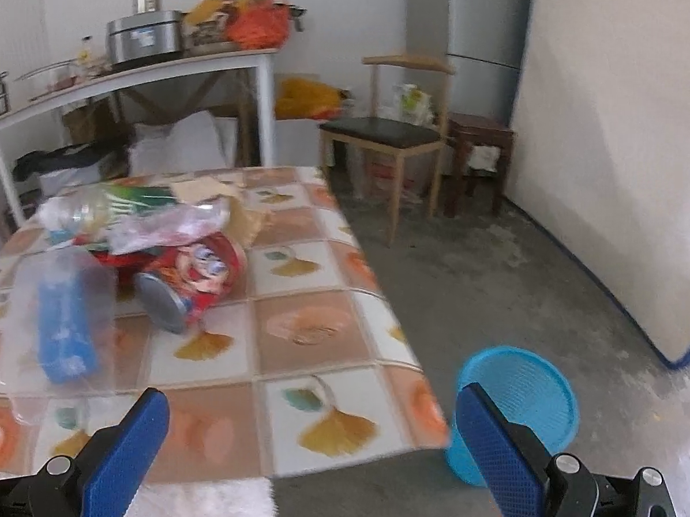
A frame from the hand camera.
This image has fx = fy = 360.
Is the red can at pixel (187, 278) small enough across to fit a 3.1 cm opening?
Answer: nope
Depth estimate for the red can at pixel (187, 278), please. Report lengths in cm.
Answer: 28.3
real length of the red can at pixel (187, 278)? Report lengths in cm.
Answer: 10.5
